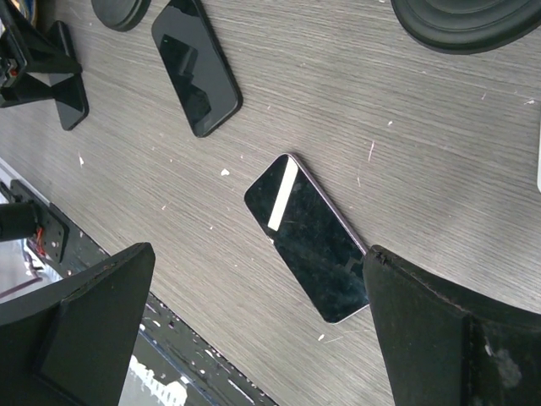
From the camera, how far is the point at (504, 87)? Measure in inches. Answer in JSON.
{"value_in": 9.4}
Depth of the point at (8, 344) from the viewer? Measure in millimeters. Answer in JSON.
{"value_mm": 65}
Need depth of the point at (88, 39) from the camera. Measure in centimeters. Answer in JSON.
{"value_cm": 49.5}
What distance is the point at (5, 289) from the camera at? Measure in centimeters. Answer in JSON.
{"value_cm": 73.9}
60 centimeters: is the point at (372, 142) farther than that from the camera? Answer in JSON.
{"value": false}
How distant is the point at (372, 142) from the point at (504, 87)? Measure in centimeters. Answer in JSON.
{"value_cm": 9.2}
